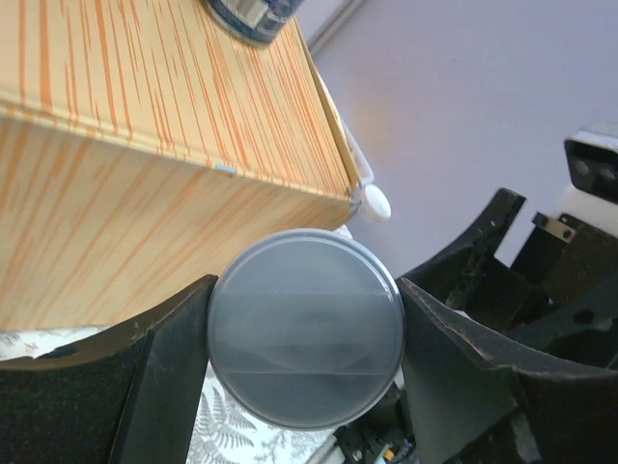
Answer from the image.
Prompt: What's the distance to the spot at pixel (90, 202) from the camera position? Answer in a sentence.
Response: In this image, the depth of the spot at pixel (90, 202) is roughly 22.7 centimeters.

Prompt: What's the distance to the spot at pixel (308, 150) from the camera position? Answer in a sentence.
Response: In this image, the depth of the spot at pixel (308, 150) is roughly 33.8 centimeters.

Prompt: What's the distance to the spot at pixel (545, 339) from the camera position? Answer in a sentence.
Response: In this image, the depth of the spot at pixel (545, 339) is roughly 19.5 centimeters.

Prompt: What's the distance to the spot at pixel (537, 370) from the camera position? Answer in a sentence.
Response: In this image, the depth of the spot at pixel (537, 370) is roughly 6.0 centimeters.

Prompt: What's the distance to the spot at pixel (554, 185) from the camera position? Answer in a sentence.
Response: In this image, the depth of the spot at pixel (554, 185) is roughly 70.1 centimeters.

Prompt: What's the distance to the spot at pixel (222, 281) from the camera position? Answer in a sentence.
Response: In this image, the depth of the spot at pixel (222, 281) is roughly 12.4 centimeters.

